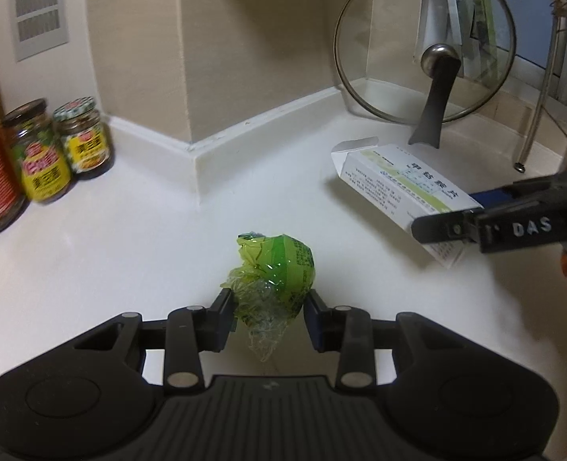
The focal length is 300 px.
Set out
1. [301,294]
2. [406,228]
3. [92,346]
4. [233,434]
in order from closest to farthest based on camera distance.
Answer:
[233,434]
[92,346]
[301,294]
[406,228]

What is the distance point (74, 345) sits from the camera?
0.214 feet

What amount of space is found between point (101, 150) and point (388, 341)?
38.0 cm

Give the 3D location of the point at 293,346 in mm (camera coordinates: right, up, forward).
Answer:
(7, -77, 187)

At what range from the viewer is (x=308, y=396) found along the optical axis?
5.5 cm

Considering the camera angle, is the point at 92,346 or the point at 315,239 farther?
the point at 315,239

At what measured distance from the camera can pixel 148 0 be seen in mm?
188

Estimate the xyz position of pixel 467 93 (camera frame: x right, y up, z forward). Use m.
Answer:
(0.365, 0.265, 0.449)

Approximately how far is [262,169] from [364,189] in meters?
0.15

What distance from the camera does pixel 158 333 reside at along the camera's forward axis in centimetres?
9.3

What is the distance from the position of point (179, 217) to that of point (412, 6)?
0.57m

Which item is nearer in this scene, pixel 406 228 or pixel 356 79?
pixel 406 228

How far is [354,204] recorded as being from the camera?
30.4 cm

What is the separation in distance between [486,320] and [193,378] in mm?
241

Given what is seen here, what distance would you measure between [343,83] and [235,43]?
0.24 meters

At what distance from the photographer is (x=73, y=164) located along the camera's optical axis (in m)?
0.30

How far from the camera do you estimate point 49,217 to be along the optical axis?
0.27 metres

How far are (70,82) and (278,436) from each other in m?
0.45

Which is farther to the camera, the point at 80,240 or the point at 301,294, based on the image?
the point at 80,240

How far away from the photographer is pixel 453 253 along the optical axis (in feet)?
0.59

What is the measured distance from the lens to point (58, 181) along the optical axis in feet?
0.92

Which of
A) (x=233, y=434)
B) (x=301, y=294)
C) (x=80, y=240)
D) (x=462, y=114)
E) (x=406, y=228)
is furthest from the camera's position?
(x=462, y=114)

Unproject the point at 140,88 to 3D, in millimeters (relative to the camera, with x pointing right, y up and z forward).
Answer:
(-156, 156, 268)
